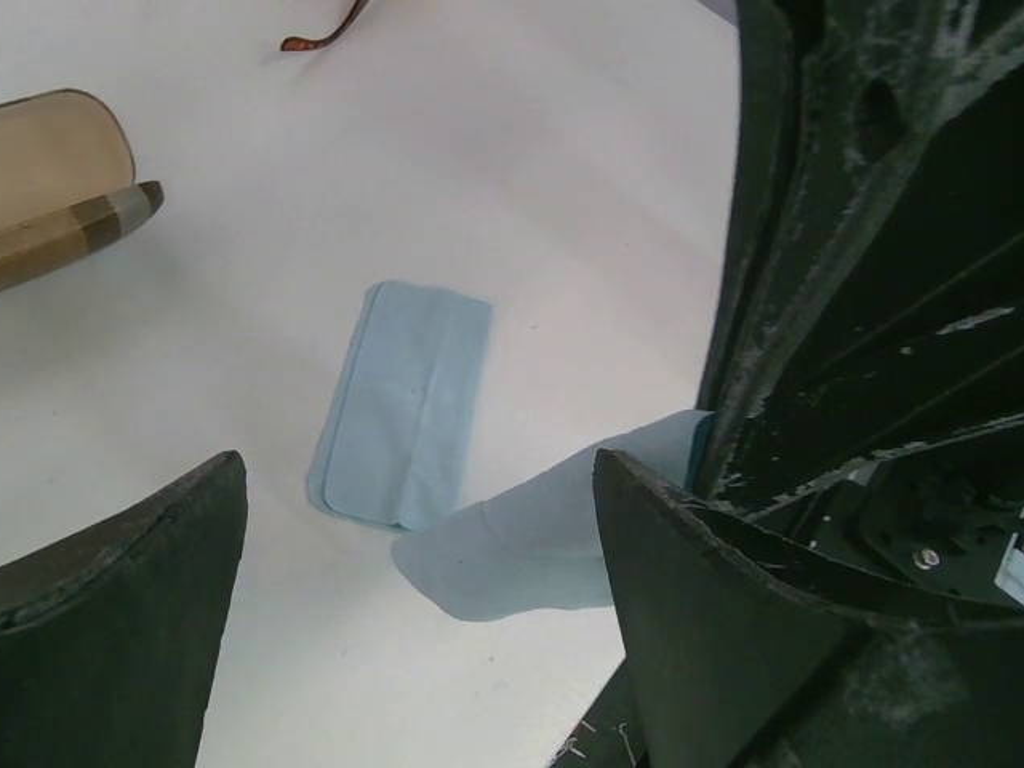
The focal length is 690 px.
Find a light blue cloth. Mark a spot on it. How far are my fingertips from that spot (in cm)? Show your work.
Where the fingertips would meet: at (419, 470), depth ≈ 14.9 cm
Light blue cloth: at (388, 464), depth ≈ 32.5 cm
Forward = object depth - fingertip depth = 32.5 - 14.9 = 17.6 cm
Right of the fingertips ≈ -1.7 cm
Down from the fingertips ≈ 1.8 cm
Straight-line distance = √(forward² + right² + down²) = √(17.6² + (-1.7)² + 1.8²) = 17.8 cm
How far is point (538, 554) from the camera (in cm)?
18.0
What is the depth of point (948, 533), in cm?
34.9
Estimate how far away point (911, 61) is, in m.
0.072
